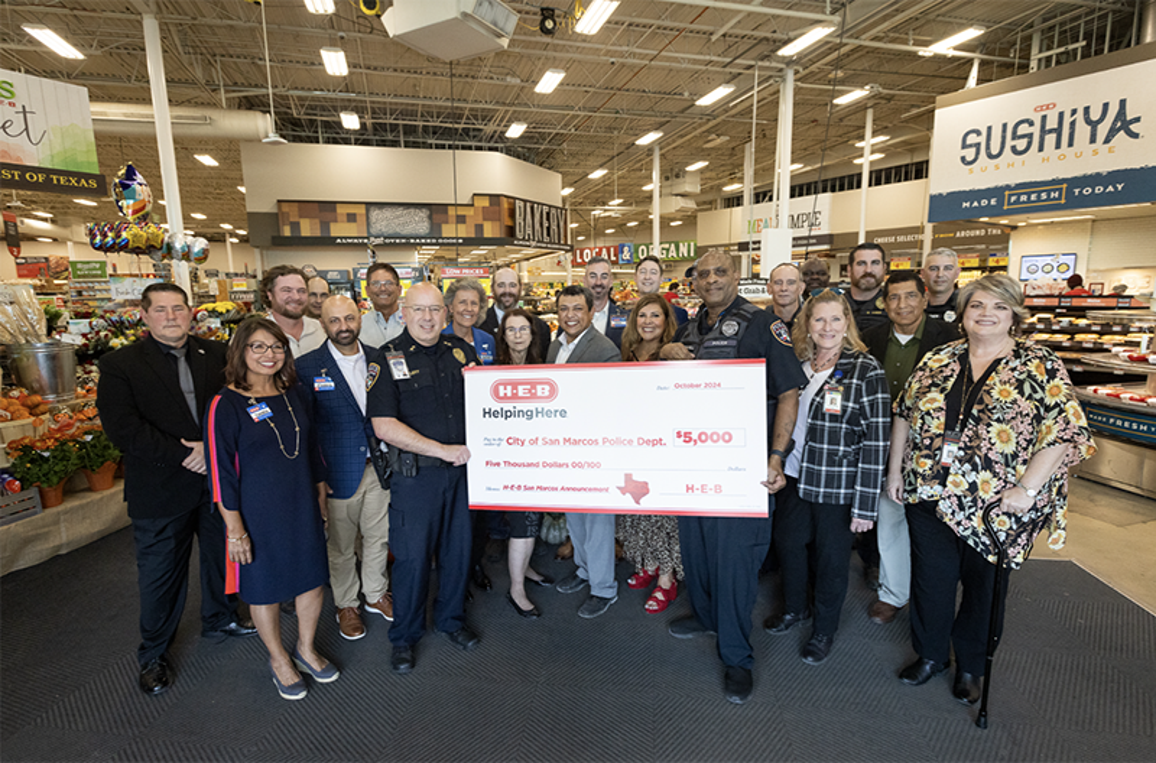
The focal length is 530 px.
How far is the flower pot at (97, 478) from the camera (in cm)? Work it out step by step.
Edges: (84, 476), (118, 466)
Physical size ≈ 26.1 cm
Apparent size = √((118 - 84)² + (476 - 466)²) = 35 px
Depth = focal length × physical size / apparent size = 530 × 26.1 / 35 = 395.2 cm
